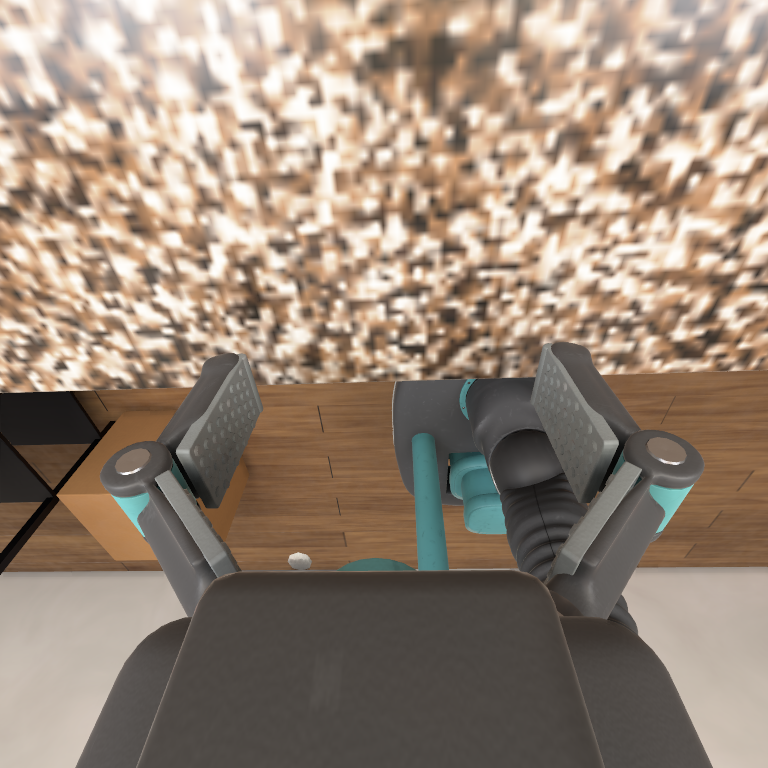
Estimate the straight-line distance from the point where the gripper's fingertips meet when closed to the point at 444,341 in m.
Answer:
0.030

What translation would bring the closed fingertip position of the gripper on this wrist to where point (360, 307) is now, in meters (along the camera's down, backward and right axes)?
(-0.026, -0.009, -0.012)

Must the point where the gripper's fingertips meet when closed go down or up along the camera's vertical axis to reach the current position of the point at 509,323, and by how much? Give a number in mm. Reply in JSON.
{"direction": "up", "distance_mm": 20}

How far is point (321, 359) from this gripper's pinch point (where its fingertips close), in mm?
38

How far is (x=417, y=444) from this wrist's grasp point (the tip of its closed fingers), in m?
0.697

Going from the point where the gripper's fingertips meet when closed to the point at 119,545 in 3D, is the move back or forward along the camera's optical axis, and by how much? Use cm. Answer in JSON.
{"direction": "forward", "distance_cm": 113.9}

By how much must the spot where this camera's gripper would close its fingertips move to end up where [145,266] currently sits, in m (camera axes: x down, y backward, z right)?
(-0.038, -0.001, -0.086)

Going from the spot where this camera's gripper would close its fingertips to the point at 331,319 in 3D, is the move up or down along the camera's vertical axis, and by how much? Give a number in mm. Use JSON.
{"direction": "up", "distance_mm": 22}

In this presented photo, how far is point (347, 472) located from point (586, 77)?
1555 millimetres

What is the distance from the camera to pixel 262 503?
1.722 metres

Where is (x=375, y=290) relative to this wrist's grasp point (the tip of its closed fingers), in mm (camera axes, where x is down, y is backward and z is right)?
(-31, -5, -6)

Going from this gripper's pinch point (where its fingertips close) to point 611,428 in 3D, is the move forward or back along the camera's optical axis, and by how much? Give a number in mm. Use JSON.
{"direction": "back", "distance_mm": 39}

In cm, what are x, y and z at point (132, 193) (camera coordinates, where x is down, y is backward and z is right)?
(-5.9, -12.3, -7.8)

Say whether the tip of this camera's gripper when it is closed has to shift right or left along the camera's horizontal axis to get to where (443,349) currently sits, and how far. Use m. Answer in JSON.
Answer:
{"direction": "right", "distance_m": 0.020}

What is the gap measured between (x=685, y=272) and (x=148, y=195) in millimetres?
178

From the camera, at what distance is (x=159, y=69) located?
4.10 inches

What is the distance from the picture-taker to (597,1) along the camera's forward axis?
0.310ft

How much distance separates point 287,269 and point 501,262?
0.073 metres

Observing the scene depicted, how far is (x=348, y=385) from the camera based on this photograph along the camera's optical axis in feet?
4.304

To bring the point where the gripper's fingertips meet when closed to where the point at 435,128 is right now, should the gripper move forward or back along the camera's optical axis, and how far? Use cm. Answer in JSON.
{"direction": "back", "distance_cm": 2.5}
